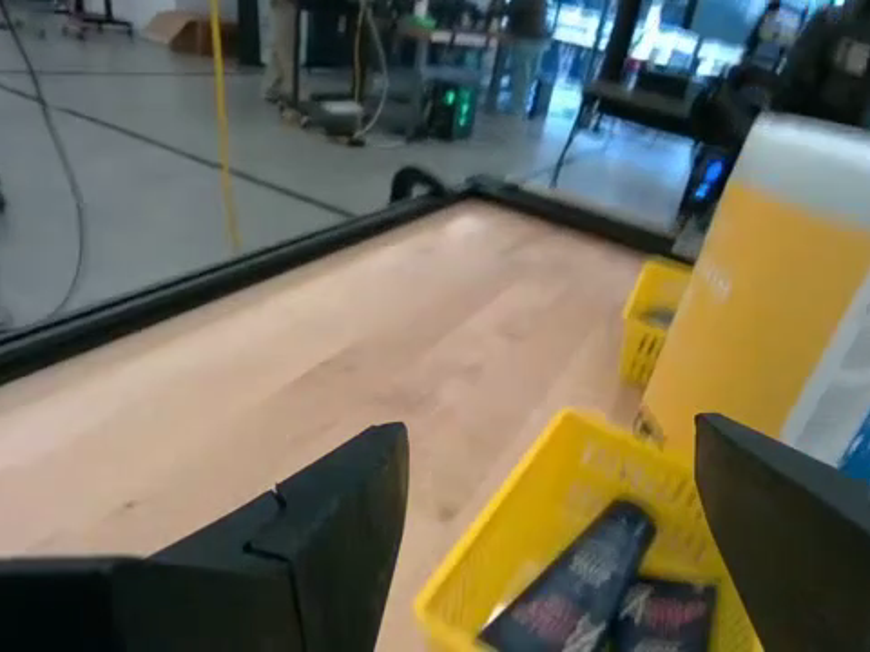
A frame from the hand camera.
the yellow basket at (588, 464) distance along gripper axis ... 174mm
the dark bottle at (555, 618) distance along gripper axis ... 96mm
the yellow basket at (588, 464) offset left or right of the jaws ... right by 39mm
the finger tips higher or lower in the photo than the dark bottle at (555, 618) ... higher
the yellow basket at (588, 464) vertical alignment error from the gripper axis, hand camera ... down by 118mm
